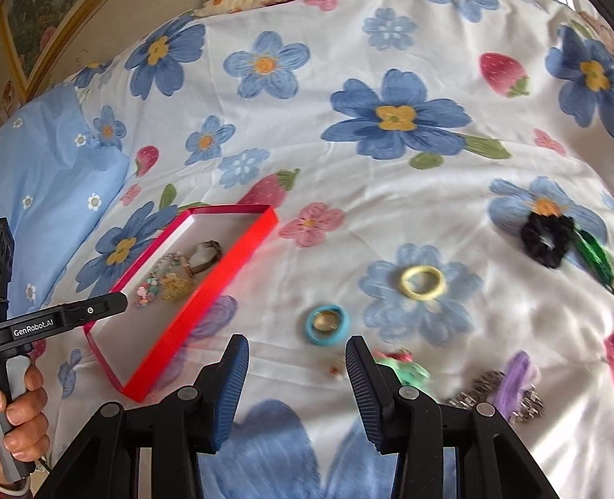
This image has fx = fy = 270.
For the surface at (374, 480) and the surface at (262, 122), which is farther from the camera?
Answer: The surface at (262, 122)
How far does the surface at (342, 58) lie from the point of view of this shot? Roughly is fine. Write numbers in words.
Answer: Forty-six centimetres
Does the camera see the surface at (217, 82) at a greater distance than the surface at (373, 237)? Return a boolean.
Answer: True
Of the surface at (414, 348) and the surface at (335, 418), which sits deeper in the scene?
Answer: The surface at (414, 348)
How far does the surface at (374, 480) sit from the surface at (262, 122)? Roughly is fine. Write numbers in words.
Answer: Sixty-two centimetres
